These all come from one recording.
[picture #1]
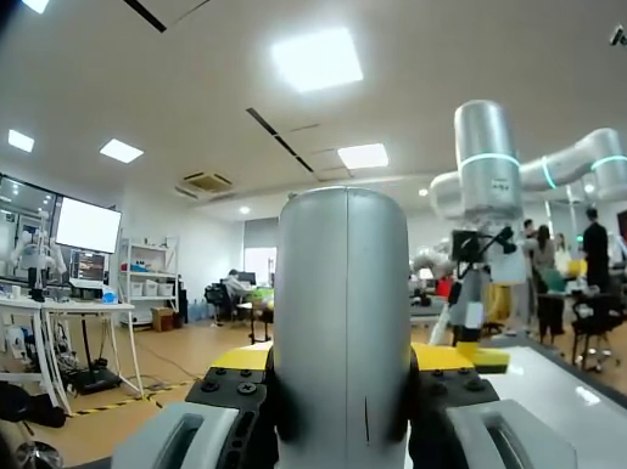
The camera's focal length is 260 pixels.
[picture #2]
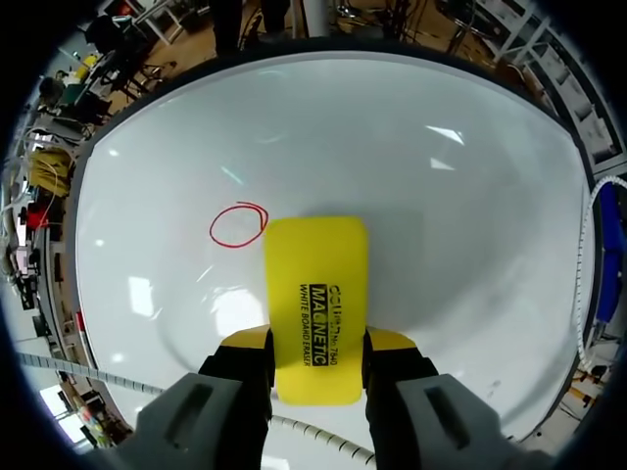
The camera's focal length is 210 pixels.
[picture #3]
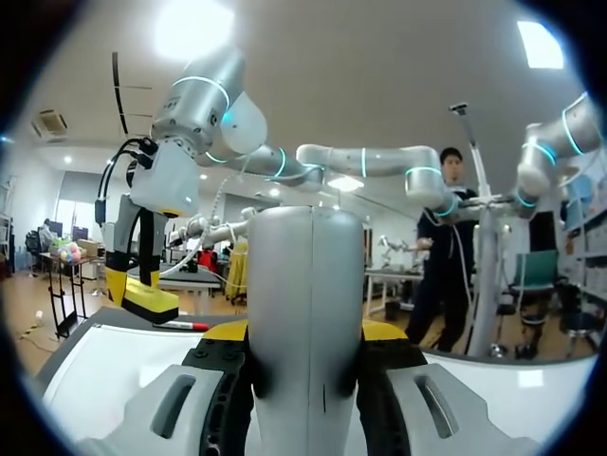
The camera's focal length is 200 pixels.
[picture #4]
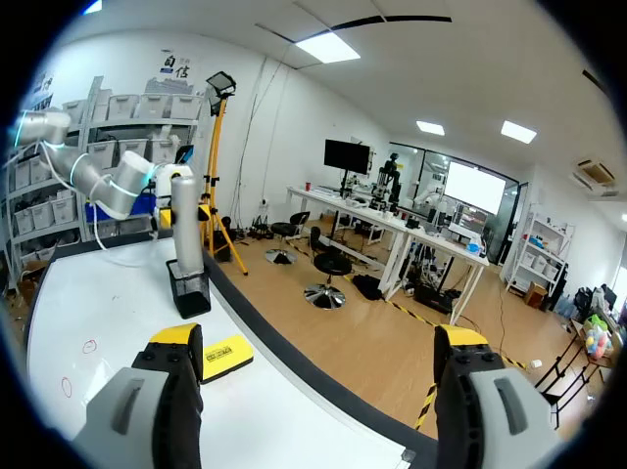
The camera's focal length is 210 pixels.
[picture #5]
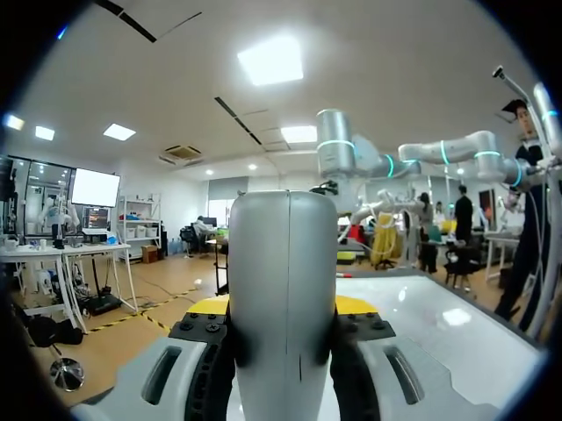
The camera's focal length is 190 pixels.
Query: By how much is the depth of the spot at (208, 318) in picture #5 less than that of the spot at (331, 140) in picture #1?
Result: 2.91 metres
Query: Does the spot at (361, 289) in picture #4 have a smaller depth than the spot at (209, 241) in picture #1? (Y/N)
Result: Y
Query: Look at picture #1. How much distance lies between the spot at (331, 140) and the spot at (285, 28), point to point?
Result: Roughly 1.67 metres
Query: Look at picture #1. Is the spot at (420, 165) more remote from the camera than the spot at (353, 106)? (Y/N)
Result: Y
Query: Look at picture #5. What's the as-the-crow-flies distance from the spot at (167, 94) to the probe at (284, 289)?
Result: Roughly 2.75 metres
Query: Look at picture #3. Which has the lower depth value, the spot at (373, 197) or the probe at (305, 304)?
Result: The probe at (305, 304)
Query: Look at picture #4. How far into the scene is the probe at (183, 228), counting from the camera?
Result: Roughly 0.30 metres
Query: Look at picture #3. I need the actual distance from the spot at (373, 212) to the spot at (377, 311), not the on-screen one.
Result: Roughly 2.34 metres
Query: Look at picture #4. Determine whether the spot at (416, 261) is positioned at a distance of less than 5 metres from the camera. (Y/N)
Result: Y
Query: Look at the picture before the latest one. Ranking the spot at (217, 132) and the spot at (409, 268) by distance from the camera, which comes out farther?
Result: The spot at (409, 268)
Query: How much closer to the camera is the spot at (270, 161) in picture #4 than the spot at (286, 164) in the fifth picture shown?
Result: 1.92 metres
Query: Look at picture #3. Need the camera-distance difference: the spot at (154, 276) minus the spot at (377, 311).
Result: Roughly -3.04 metres
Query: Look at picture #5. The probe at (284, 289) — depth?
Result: Roughly 0.07 metres
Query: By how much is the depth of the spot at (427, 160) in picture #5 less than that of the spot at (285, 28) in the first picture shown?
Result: 0.81 metres
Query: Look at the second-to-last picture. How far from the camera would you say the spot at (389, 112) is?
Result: Roughly 3.61 metres
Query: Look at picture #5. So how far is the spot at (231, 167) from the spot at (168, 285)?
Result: Roughly 3.40 metres
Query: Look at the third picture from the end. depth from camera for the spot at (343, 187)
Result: Roughly 4.58 metres
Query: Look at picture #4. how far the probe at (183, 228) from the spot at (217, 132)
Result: Roughly 1.55 metres
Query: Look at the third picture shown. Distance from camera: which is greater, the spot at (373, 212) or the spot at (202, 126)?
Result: The spot at (373, 212)
